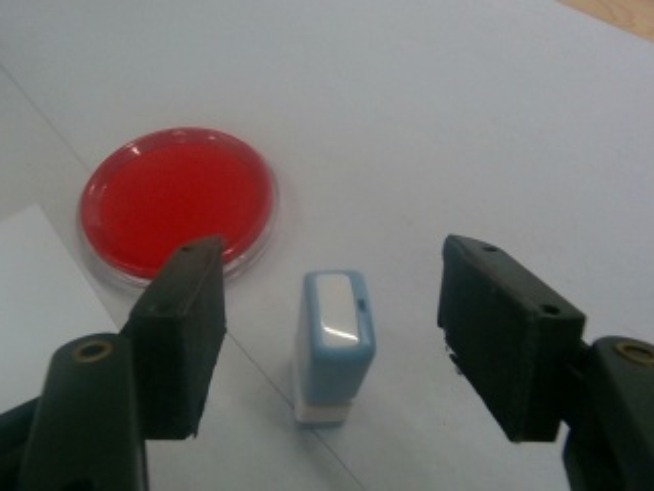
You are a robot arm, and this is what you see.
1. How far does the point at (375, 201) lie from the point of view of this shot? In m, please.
0.196 m
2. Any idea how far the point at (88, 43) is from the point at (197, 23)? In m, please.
0.065 m
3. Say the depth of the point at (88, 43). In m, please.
0.249 m
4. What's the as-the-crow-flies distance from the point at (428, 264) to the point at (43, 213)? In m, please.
0.162 m
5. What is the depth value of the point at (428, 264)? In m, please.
0.180 m
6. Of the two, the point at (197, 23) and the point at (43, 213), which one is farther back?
the point at (197, 23)
